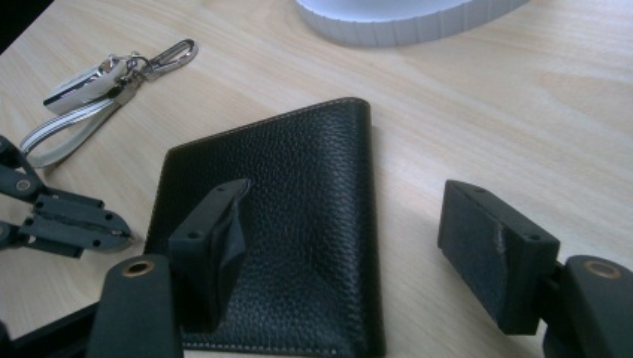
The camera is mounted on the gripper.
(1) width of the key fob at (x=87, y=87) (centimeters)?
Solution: Approx. 1.9 cm
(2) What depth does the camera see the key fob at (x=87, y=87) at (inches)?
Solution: Approx. 8.9 in
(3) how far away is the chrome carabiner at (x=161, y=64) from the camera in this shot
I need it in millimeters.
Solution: Approx. 233 mm
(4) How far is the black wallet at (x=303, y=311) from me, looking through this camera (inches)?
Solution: Approx. 4.4 in
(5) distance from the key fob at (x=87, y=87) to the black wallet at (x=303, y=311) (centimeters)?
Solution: Approx. 22.3 cm
